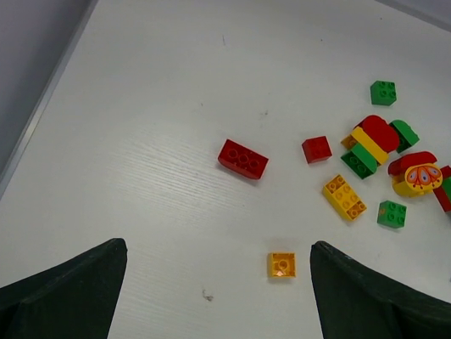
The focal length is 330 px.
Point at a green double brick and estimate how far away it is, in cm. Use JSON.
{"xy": [359, 159], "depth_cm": 46.4}
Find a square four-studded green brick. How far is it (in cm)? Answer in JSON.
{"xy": [392, 212], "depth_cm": 46.8}
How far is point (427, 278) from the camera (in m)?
0.477
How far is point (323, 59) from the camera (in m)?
0.525
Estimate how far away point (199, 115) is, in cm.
47.1
